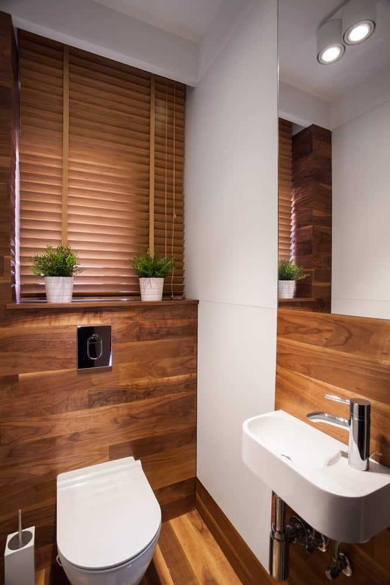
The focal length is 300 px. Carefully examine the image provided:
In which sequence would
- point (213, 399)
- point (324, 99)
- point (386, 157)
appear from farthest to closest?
point (213, 399), point (324, 99), point (386, 157)

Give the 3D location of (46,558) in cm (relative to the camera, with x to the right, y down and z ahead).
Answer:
(-73, 130, 145)

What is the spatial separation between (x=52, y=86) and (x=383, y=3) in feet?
5.15

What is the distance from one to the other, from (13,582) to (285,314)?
1.56 m

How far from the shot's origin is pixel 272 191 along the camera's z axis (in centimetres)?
121

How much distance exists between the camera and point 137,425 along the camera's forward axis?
165 centimetres

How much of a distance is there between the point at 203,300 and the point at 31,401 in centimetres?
102

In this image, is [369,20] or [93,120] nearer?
[369,20]

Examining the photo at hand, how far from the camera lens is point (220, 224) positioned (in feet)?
5.19

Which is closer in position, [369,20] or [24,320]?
[369,20]

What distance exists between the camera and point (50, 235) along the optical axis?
1.65 meters

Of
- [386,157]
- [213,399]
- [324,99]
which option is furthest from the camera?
[213,399]

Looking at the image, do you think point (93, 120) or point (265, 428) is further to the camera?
point (93, 120)

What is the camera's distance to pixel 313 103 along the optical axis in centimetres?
108

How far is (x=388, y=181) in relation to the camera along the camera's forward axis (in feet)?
2.74

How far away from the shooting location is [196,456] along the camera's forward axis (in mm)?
1827

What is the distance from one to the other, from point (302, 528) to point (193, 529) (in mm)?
923

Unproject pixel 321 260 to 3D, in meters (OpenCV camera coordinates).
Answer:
(0.44, -0.11, 1.04)

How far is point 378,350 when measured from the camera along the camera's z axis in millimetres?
844

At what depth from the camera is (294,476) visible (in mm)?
775

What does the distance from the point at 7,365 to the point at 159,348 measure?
0.74 metres

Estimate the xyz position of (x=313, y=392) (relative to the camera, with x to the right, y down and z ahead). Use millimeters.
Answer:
(418, 351, 1045)

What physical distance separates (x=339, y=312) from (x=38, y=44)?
6.61 ft
